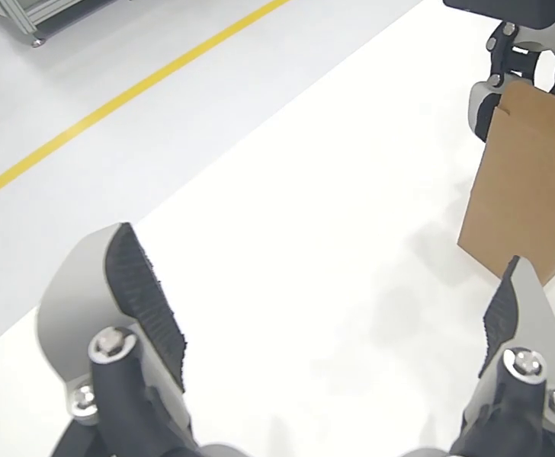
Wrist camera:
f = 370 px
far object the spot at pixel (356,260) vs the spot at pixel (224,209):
the spot at pixel (224,209)
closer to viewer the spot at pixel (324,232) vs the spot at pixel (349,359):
the spot at pixel (349,359)
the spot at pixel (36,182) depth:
166.6 centimetres
